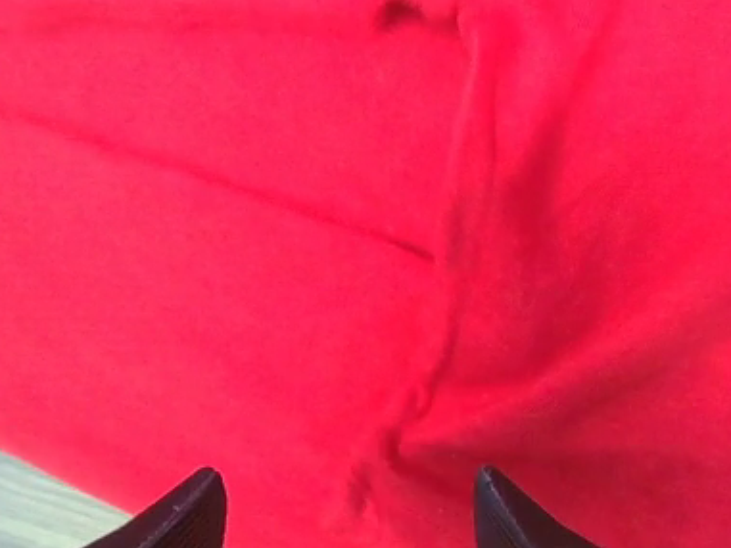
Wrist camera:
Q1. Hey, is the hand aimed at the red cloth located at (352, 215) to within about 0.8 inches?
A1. yes

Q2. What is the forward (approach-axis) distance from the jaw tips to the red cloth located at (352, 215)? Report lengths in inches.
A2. 2.9

